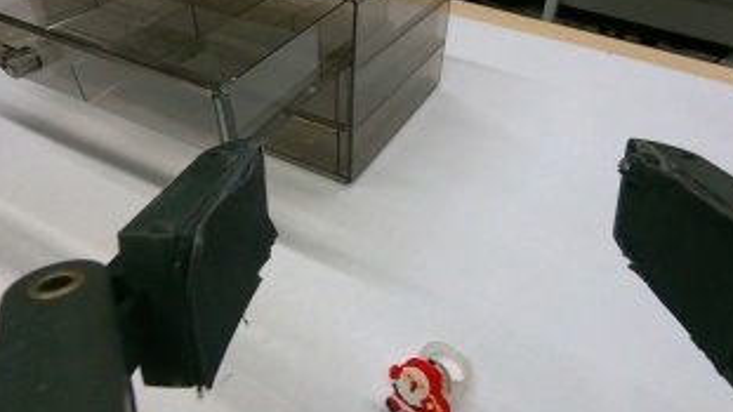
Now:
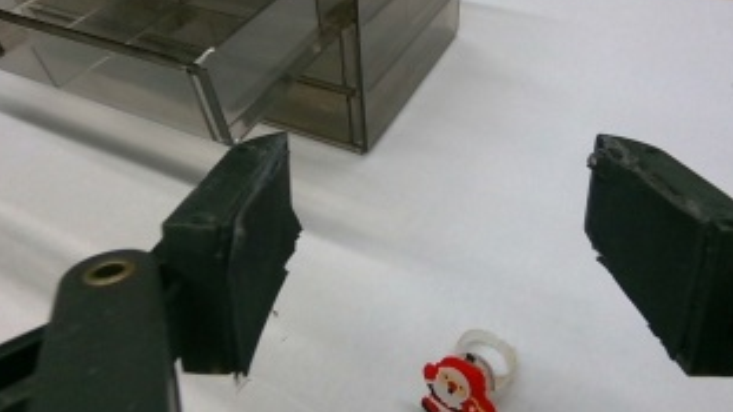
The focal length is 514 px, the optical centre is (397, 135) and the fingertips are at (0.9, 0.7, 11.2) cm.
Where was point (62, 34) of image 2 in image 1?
[101, 55]
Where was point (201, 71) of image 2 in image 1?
[224, 97]
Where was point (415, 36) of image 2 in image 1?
[402, 83]
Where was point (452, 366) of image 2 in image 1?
[415, 366]
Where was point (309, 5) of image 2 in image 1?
[314, 48]
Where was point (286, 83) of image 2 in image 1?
[286, 115]
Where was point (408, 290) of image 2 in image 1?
[380, 305]
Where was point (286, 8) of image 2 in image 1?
[295, 49]
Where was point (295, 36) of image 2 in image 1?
[299, 74]
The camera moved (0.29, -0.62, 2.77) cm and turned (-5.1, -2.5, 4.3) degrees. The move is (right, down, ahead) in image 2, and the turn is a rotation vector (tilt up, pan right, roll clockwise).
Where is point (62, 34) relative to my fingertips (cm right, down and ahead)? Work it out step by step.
In image 1: (101, 55)
Lens distortion: small
Corrected for the turn = (101, 55) rotated by (5.1, 2.5, -4.3) degrees = (119, 32)
Shift in x = 119 − 62 = 57 px
Pixels from centre = 119 − 397 = -278 px
Depth = (focal length × move right − pixels from centre × move ahead) / shift = (514 × 0.29 − (-278) × 2.77) / 57 = (149.06 − (-770.06)) / 57 = 919.12 / 57 = 16.1 cm
Right of the camera = (x − centre x) × depth / focal length = (62 − 397) × 16.1 / 514 = -10.5 cm
Down from the camera = (y − centre y) × depth / focal length = (34 − 135) × 16.1 / 514 = -3.2 cm
From the fingertips = (right, down, depth) − fingertips = (-10.5, -3.2, 16.1) − (0.9, 0.7, 11.2) = (-11.4, -3.9, 4.9) cm
Between the fingers? no
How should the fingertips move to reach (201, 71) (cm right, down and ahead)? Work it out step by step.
In image 1: (224, 97)
Lens distortion: small
Corrected for the turn = (224, 97) rotated by (5.1, 2.5, -4.3) degrees = (243, 64)
Shift in x = 243 − 201 = 42 px
Pixels from centre = 243 − 397 = -154 px
Depth = (focal length × move right − pixels from centre × move ahead) / shift = (514 × 0.29 − (-154) × 2.77) / 42 = (149.06 − (-426.58)) / 42 = 575.64 / 42 = 13.7 cm
Right of the camera = (x − centre x) × depth / focal length = (201 − 397) × 13.7 / 514 = -5.2 cm
Down from the camera = (y − centre y) × depth / focal length = (71 − 135) × 13.7 / 514 = -1.7 cm
From the fingertips = (right, down, depth) − fingertips = (-5.2, -1.7, 13.7) − (0.9, 0.7, 11.2) = (-6.1, -2.4, 2.5) cm
Between the fingers? no
